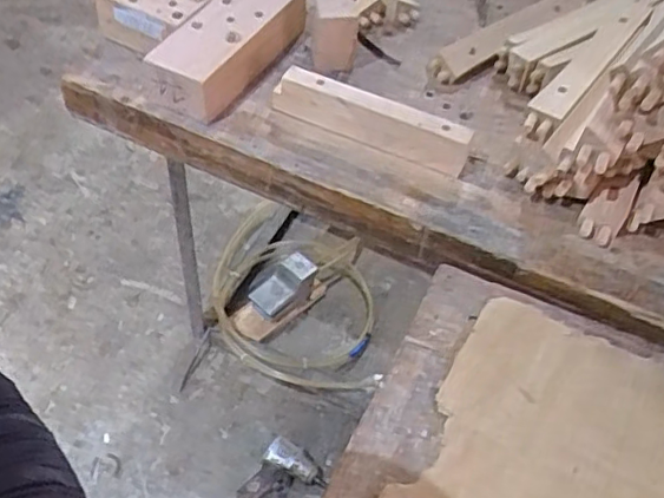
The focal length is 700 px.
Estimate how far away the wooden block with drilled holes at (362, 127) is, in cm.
78.1
